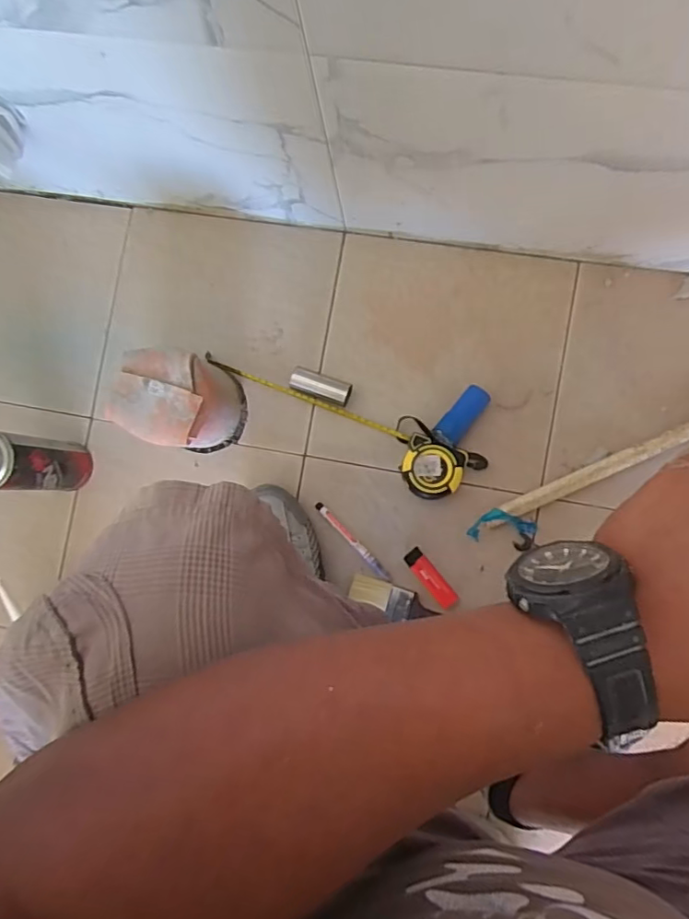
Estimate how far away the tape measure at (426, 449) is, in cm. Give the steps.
Opposite edges: (206, 360), (487, 394)
Real size ≈ 35.5 cm
Size in the image = √((487 − 206)² + (394 − 360)²) = 283 px
Focal length ≈ 550 px
Distance = focal length × real size ÷ size in the image = 550 × 35.5 ÷ 283 = 69.0 cm
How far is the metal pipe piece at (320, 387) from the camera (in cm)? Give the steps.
Opposite edges: (290, 377), (350, 396)
Real size ≈ 8.1 cm
Size in the image = √((350 − 290)² + (396 − 377)²) = 63 px
Distance = focal length × real size ÷ size in the image = 550 × 8.1 ÷ 63 = 70.7 cm
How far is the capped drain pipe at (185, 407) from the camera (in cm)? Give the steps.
Opposite edges: (106, 403), (247, 403)
Real size ≈ 16.7 cm
Size in the image = 247 − 106 = 141 px
Distance = focal length × real size ÷ size in the image = 550 × 16.7 ÷ 141 = 65.1 cm
